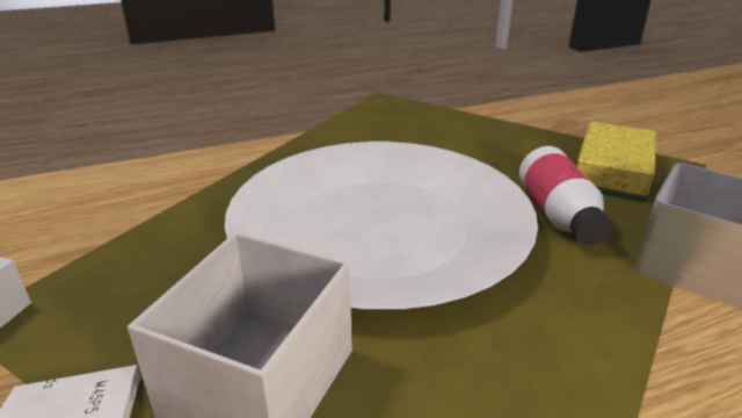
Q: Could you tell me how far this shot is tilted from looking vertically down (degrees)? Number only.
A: 58
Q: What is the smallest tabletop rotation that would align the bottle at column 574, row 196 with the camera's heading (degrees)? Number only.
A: 7
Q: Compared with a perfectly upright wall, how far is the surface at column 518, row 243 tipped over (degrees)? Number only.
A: 69
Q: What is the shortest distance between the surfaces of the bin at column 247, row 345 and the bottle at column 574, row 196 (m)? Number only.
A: 0.212
